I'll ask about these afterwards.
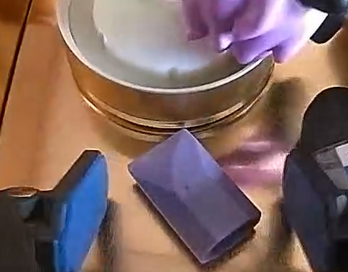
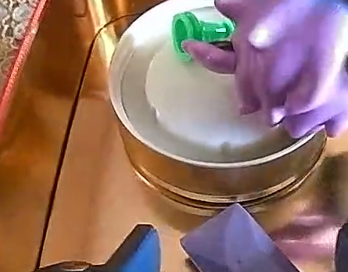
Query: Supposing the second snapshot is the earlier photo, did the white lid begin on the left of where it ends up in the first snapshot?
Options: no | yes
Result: no
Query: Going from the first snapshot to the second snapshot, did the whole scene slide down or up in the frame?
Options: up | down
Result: down
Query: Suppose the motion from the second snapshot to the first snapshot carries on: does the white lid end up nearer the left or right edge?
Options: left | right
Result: left
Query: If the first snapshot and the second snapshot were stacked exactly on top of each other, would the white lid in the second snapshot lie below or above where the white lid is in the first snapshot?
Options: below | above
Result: below
